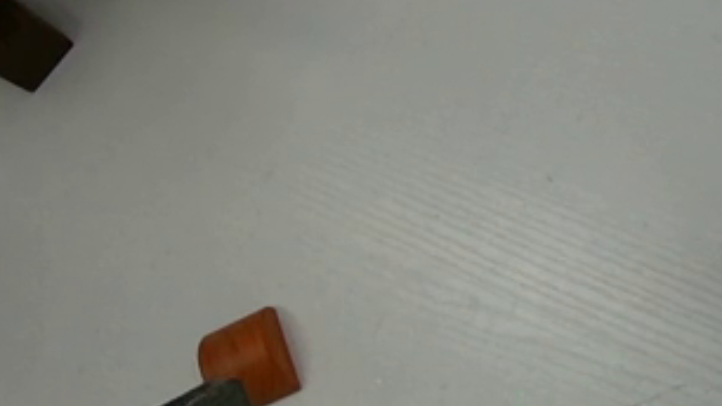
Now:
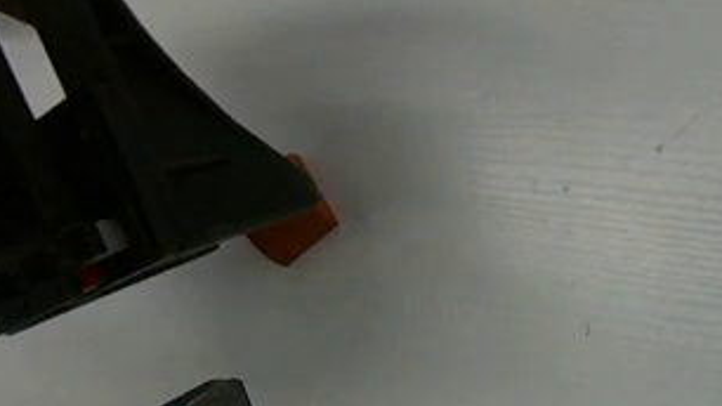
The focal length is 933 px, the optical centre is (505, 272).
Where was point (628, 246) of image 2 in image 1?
out of view
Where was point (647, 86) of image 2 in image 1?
[631, 347]
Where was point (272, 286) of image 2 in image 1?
out of view
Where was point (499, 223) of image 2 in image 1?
out of view
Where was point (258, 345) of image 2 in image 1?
out of view
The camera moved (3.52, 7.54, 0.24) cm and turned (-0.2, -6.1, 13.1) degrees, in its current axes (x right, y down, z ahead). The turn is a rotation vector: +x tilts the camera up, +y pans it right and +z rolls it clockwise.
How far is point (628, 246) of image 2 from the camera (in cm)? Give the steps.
In image 1: out of view, so can't triangulate
Depth by eye ~ 32.0 cm
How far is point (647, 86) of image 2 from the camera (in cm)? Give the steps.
In image 1: (631, 347)
Lens distortion: small
Without the rotation = (631, 347) rotated by (0.2, 6.1, -13.1) degrees = (747, 303)
Parallax in y = 303 - 86 = 217 px
Pixels from centre = 303 - 272 = 31 px
Depth = (focal length * move down - pixels from centre * move ahead) / parallax = (933 * 7.54 - 31 * 0.24) / 217 = (7034.82 - 7.44) / 217 = 7027.38 / 217 = 32.4 cm
